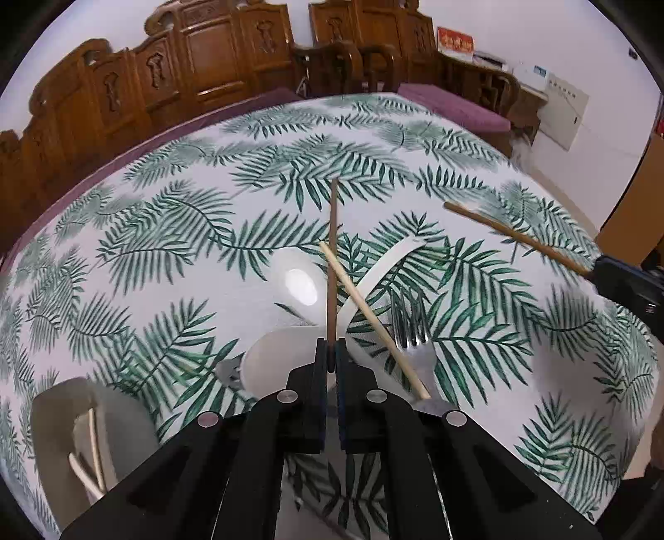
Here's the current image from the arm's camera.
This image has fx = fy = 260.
Of the curved white spoon handle at [385, 270] and point [420, 219], which has the smaller depth? the curved white spoon handle at [385, 270]
The palm-leaf tablecloth at [166, 257] and the pale chopstick at [374, 319]: which of them is farther from the lens? the palm-leaf tablecloth
From the curved white spoon handle at [385, 270], how far is the metal fork at [415, 332]? 4.9 cm
Given the metal fork at [415, 332] and point [406, 171], return the one closer to the camera. the metal fork at [415, 332]
Is the separation between point [413, 197] and the camera under 10 cm? Yes or no? no
Can you tell how far point [280, 74] is from the camera? 81.1 cm
How far into the scene is point [364, 393], counting from the camera? 8.7 cm
Given point [143, 246] and point [445, 131], return the one closer to the camera. point [143, 246]
